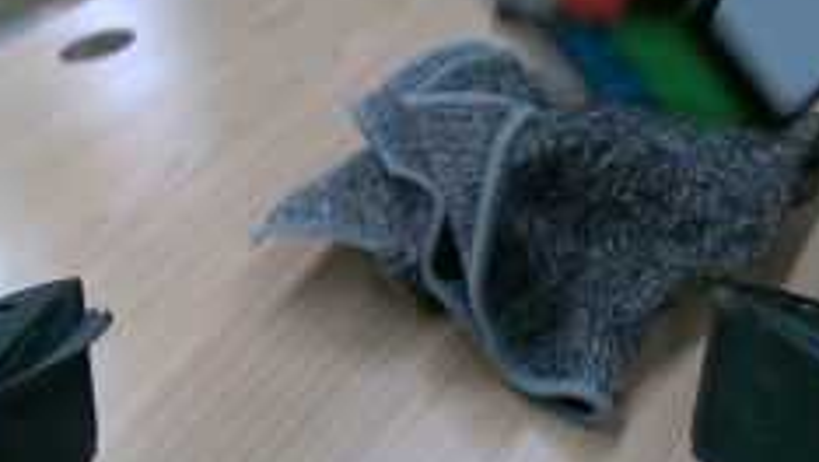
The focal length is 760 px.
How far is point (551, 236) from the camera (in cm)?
20.6
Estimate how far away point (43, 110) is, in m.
0.41
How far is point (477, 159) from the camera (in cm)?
19.7
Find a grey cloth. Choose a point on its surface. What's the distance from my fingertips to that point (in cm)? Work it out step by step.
Where the fingertips would meet: pixel (382, 358), depth ~ 11.4 cm
Grey cloth: pixel (547, 208), depth ~ 20.5 cm
Ahead = object depth - fingertip depth = 20.5 - 11.4 = 9.1 cm
Right of the fingertips ~ 5.2 cm
Down from the fingertips ~ -3.4 cm
Total distance = sqrt(ahead**2 + right**2 + down**2) = sqrt(9.1**2 + 5.2**2 + (-3.4)**2) = 11.0 cm
